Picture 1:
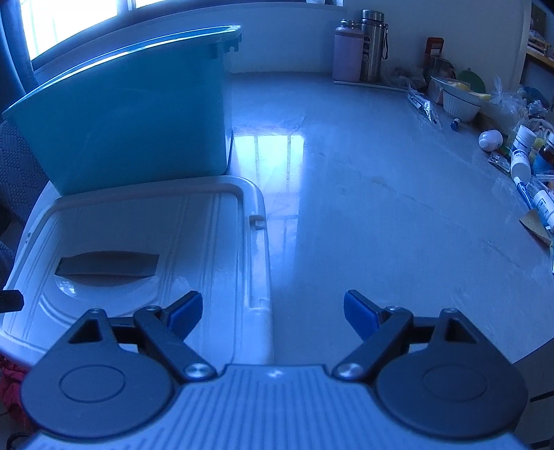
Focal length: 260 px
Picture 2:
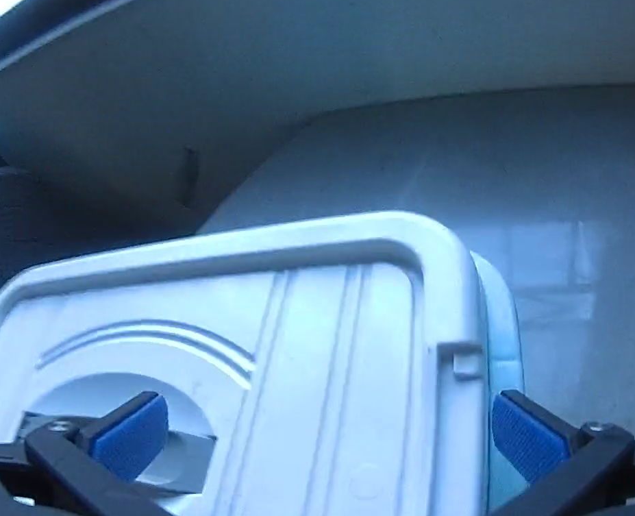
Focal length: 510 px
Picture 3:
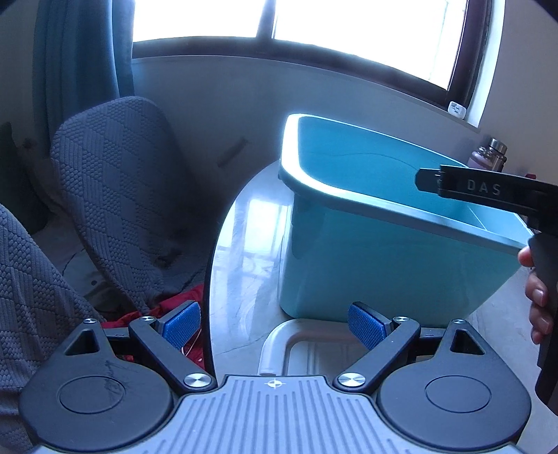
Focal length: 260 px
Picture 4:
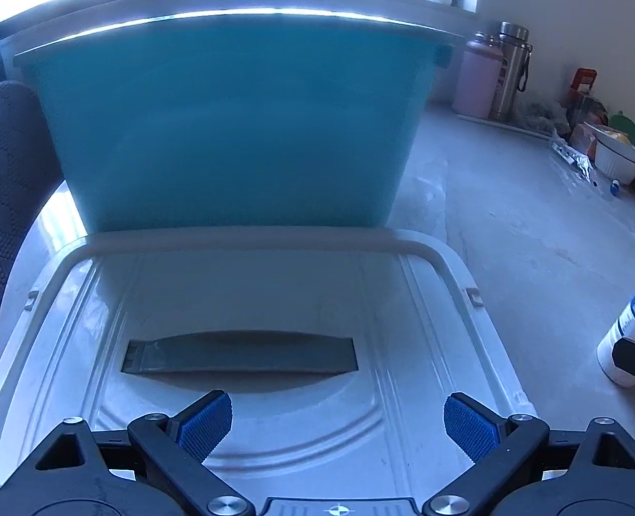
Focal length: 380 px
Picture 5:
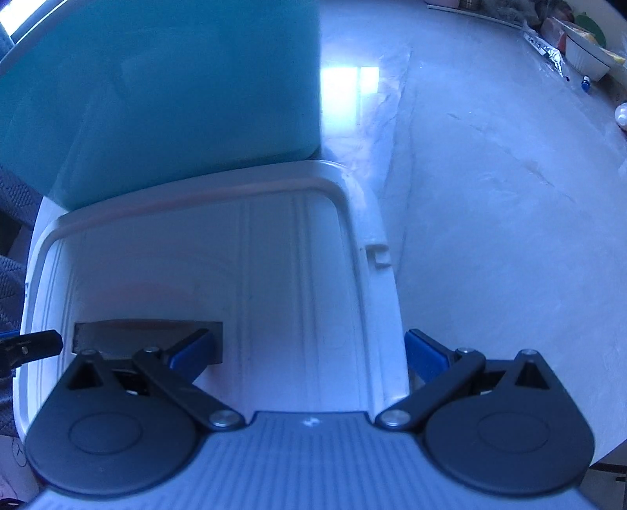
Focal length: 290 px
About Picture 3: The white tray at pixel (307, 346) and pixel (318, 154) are 24.9 centimetres apart.
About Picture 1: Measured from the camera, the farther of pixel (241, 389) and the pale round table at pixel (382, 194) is the pale round table at pixel (382, 194).
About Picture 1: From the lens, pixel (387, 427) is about 3.4 centimetres away.
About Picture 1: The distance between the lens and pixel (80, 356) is 4.7 centimetres.
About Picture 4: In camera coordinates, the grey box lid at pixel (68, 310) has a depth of 21.7 centimetres.
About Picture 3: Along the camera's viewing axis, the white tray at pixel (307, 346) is 25.9 centimetres out.
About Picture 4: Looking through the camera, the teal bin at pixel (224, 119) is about 23.2 centimetres away.
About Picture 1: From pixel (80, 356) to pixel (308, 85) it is 70.0 centimetres.
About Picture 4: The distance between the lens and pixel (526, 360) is 22.7 centimetres.
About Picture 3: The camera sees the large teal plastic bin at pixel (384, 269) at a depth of 21.6 centimetres.
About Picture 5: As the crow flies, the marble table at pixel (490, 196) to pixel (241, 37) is 20.0 centimetres.
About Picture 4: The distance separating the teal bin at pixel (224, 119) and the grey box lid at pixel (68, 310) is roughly 16.4 centimetres.
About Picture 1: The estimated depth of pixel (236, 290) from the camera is 19.6 centimetres.
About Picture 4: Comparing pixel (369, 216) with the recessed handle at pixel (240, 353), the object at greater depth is pixel (369, 216).
